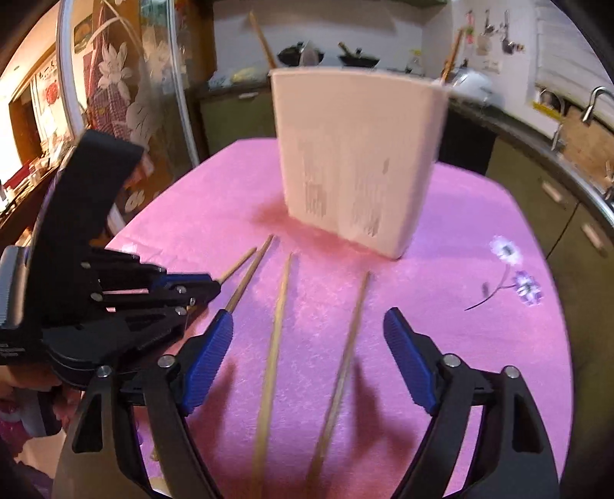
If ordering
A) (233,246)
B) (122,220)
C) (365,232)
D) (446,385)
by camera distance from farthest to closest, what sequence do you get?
(122,220), (233,246), (365,232), (446,385)

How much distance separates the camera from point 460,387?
0.055 m

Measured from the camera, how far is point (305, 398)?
0.432ft

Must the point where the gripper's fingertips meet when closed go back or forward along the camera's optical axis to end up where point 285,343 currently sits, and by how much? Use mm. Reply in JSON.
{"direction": "forward", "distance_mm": 31}

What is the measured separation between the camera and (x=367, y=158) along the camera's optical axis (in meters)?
0.160

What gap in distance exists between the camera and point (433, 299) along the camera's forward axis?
17.9cm

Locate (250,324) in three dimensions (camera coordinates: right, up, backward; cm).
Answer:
(-4.2, -5.4, -17.2)

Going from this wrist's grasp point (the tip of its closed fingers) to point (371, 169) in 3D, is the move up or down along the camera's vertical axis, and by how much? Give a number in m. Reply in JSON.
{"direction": "up", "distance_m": 0.099}

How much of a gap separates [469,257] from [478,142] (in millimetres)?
796

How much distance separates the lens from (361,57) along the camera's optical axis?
1.152m

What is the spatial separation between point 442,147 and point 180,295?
1199 millimetres

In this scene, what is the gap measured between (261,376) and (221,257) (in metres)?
0.124

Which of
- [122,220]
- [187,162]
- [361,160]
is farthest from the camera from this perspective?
[187,162]

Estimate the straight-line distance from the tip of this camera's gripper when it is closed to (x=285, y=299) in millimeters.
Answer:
60

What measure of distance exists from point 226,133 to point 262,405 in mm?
1561

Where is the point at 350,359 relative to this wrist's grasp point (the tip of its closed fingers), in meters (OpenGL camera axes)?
(0.030, -0.037, -0.020)

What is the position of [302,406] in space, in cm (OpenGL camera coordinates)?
(-0.1, -9.7, -12.8)

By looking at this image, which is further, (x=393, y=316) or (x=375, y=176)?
(x=375, y=176)

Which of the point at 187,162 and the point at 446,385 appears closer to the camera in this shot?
the point at 446,385

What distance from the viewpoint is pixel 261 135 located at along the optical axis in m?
1.374

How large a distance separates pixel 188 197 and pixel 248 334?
0.240m

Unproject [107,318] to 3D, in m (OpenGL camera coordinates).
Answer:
(-0.091, -0.030, -0.077)

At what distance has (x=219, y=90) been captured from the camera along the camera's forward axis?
43.71 inches

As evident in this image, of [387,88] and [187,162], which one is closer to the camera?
[387,88]

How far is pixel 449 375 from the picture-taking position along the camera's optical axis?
0.063 m

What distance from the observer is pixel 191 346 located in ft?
0.271
